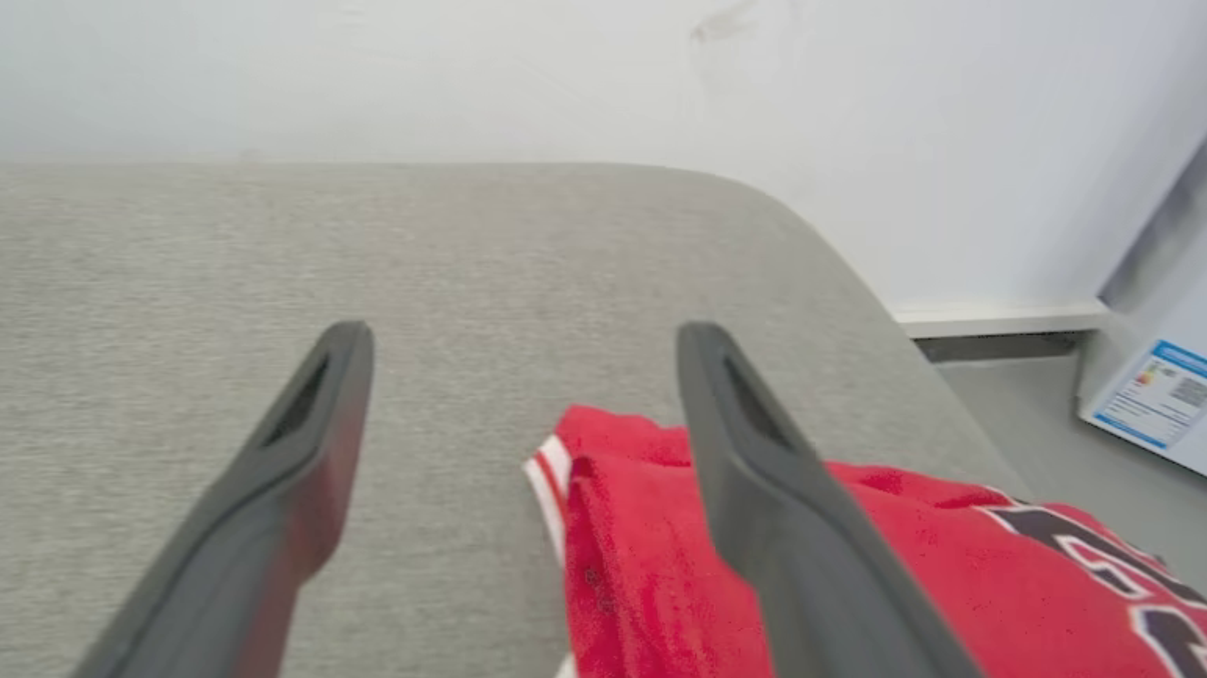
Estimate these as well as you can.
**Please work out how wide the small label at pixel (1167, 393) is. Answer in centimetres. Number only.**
10.7

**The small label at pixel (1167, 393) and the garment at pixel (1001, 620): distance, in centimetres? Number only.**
74.3

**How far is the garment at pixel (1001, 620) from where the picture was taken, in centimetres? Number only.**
19.1

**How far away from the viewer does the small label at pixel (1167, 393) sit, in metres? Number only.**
0.725

